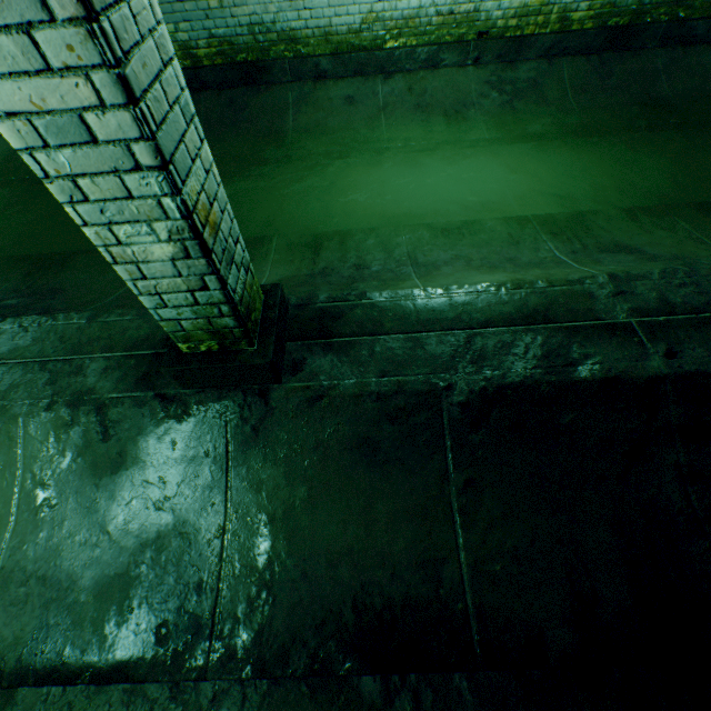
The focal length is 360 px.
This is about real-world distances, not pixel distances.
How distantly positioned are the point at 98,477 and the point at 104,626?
75 cm

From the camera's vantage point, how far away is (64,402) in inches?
85.1

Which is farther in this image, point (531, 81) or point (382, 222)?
point (531, 81)

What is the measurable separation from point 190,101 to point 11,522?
2452 millimetres

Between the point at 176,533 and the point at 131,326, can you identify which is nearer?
the point at 176,533

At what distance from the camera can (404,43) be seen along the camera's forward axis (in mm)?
4828

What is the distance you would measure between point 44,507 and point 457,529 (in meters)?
2.34

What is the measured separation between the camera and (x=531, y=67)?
4855mm

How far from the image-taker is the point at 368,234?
3467 millimetres

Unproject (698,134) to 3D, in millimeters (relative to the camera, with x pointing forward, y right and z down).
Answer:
(4379, 4222, -2716)

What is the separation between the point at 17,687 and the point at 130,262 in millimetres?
2199

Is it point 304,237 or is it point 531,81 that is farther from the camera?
point 531,81

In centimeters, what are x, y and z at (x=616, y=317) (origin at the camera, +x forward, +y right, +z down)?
(226, 165, -24)

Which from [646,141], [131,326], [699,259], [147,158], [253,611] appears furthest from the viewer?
[646,141]

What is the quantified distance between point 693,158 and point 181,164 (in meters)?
5.55

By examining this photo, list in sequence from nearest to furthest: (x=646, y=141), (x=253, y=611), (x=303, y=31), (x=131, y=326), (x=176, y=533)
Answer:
(x=253, y=611), (x=176, y=533), (x=131, y=326), (x=646, y=141), (x=303, y=31)

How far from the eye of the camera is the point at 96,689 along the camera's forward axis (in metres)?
1.75

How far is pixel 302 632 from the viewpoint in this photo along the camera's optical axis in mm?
1720

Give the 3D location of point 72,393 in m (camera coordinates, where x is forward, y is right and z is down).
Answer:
(2.20, -1.75, 0.24)

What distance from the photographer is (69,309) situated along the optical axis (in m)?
2.72

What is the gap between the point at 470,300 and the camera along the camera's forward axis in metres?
2.42

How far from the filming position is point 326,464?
2.03 m

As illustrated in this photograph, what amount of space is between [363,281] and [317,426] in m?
1.30
